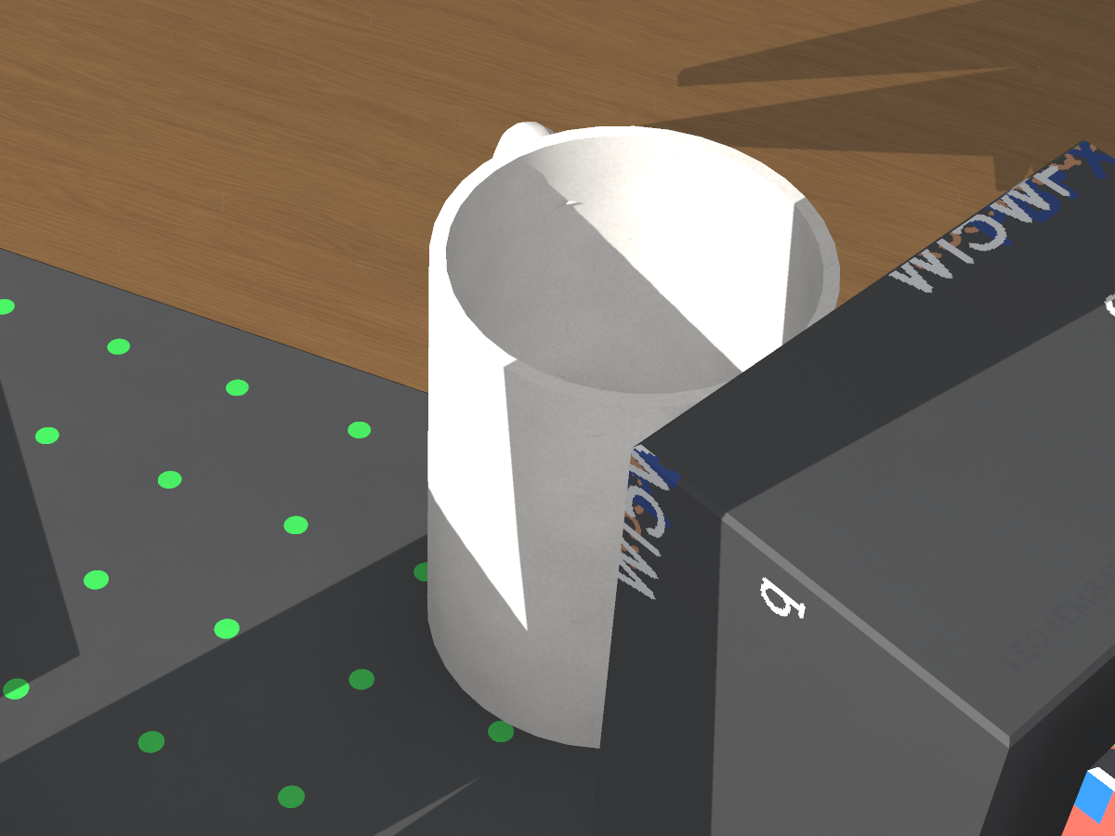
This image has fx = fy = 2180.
Depth-wise, how much farther is pixel (363, 299) than the mug at (601, 309) in centimeters? Answer: 110.9 centimeters.
How far away from the viewer does pixel (592, 206) sit in centimeters? Answer: 43.2 centimeters.
How much further from the lens than pixel (681, 547) is pixel (261, 135) in centimeters? Answer: 139.7 centimeters.
